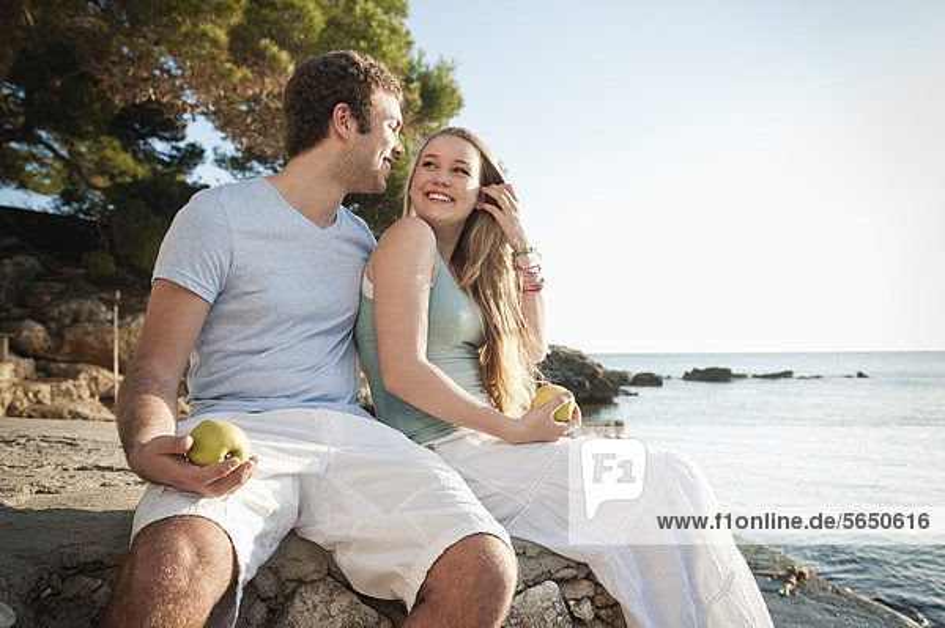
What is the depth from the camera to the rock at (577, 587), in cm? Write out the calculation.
Opposite edges: (560, 590), (594, 585)
True size parallel to the image plane: about 11.1 cm
Apparent size = sqrt((594 - 560)^2 + (590 - 585)^2) = 34 px
Focal length: about 700 px
Distance = focal length * true size / apparent size = 700 * 11.1 / 34 = 228.5 cm
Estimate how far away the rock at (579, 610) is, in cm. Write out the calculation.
Opposite edges: (568, 609), (594, 609)
True size parallel to the image plane: about 8.6 cm
Apparent size = 594 - 568 = 26 px
Distance = focal length * true size / apparent size = 700 * 8.6 / 26 = 231.5 cm
